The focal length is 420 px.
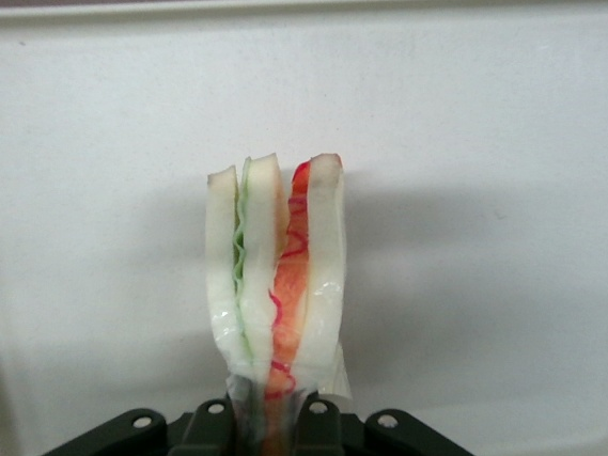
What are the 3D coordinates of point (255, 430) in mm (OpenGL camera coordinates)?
(-14, -60, -121)

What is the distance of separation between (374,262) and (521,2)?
14.5cm

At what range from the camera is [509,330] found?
23.5cm

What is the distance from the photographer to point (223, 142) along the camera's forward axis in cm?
20.4

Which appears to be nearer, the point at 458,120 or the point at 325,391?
the point at 325,391

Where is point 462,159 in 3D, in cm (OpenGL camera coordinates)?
(8.2, 3.5, -21.4)

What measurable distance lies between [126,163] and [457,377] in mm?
216

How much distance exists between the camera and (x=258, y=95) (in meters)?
0.201

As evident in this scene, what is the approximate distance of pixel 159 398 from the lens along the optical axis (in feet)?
0.746

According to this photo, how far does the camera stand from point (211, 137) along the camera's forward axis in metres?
0.203

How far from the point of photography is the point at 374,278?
22.3 cm

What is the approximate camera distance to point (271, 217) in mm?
139

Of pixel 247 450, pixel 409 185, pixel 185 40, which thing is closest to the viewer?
pixel 247 450

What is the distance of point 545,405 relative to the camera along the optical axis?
0.247 metres

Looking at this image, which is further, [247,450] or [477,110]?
[477,110]

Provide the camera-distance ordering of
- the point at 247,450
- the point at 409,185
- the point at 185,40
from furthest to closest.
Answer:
the point at 409,185, the point at 185,40, the point at 247,450

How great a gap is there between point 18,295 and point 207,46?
157 mm

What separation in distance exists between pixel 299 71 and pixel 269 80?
15mm

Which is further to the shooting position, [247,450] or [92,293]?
[92,293]

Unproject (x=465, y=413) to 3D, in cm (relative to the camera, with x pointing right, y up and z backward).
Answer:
(9.8, -11.2, -24.4)

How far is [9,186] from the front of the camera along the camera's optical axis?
20.1 cm

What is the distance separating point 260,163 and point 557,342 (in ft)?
0.683
